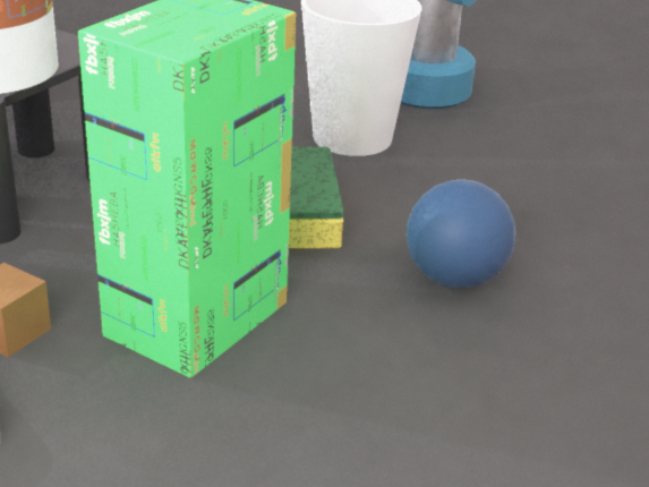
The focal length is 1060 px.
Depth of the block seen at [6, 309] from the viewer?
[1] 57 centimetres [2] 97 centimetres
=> 1
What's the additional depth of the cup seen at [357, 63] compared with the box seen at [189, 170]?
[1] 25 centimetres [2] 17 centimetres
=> 1
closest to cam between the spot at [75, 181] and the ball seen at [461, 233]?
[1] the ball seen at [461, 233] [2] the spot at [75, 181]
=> 1
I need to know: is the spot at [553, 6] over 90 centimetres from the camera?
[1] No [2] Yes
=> 2
